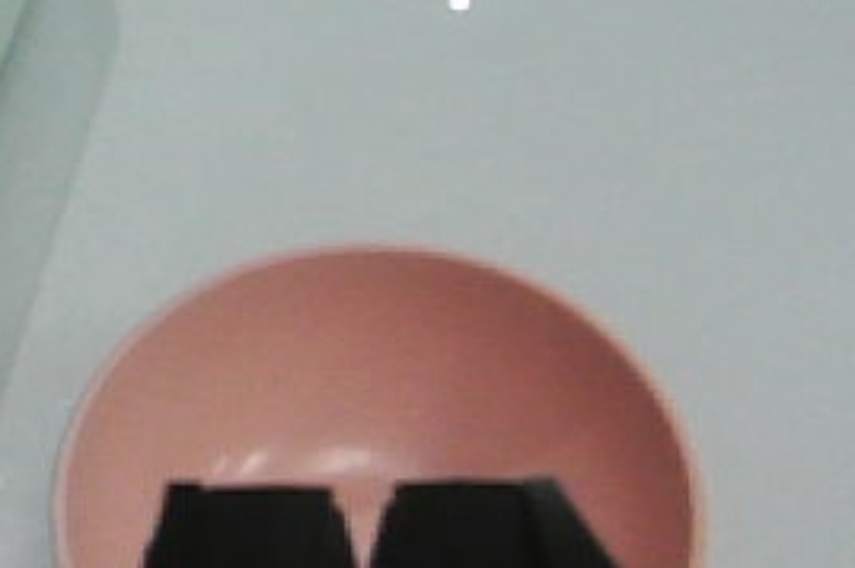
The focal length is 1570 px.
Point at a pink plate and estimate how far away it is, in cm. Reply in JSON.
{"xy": [355, 371], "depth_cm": 38.2}
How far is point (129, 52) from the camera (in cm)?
52.4
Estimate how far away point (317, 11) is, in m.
0.542
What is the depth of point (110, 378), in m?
0.360
